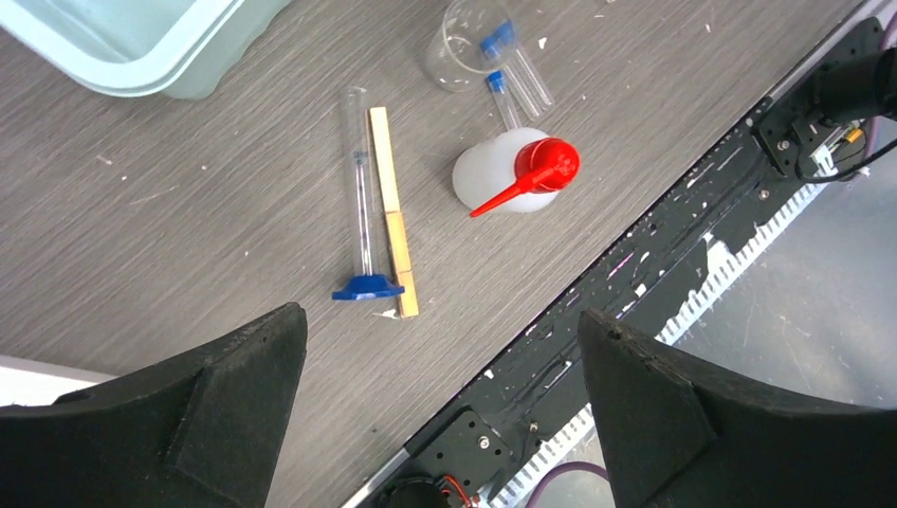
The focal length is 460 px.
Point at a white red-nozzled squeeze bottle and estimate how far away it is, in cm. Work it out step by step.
Position in the image: (512, 171)
Opposite edges: (500, 135), (533, 211)
Apparent size = √((533 - 500)² + (211 - 135)²) = 83 px
Actual size ≈ 5.6 cm
Distance from the camera = focal length · actual size / apparent size = 460 · 5.6 / 83 = 31.0 cm
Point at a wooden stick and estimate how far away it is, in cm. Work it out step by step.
Position in the image: (409, 309)
Opposite edges: (376, 108), (410, 315)
Apparent size = √((410 - 376)² + (315 - 108)²) = 210 px
Actual size ≈ 17.3 cm
Distance from the camera = focal length · actual size / apparent size = 460 · 17.3 / 210 = 37.9 cm
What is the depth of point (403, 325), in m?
0.405
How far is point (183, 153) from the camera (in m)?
0.347
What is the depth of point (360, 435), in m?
0.404
